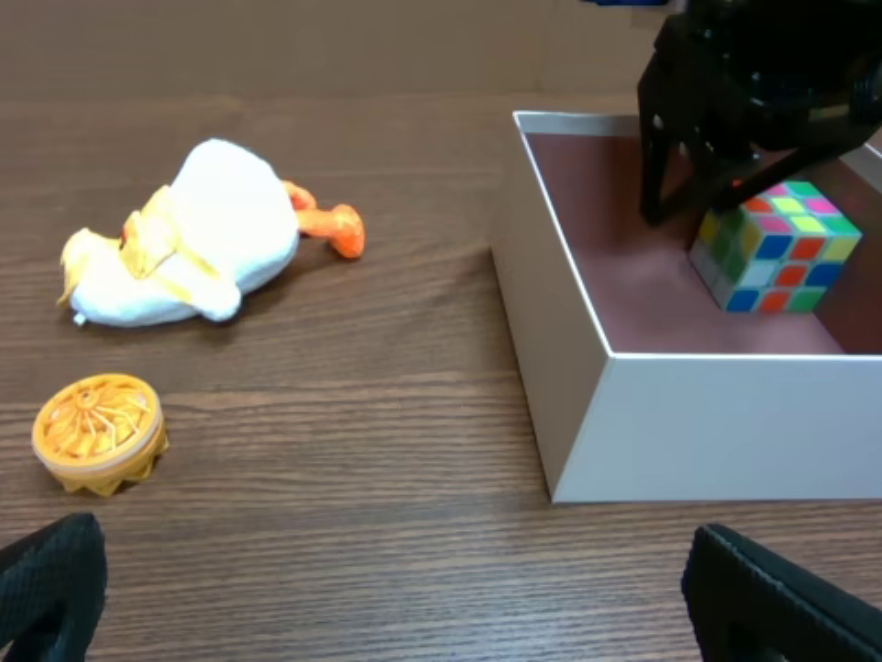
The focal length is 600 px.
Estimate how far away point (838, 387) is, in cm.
21.2
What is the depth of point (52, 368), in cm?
30.5
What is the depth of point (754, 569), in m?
0.078
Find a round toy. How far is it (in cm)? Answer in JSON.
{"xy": [100, 438], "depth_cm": 24.5}
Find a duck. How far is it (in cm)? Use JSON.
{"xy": [203, 247], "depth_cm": 30.2}
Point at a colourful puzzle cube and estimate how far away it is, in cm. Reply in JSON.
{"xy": [774, 247], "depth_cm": 32.2}
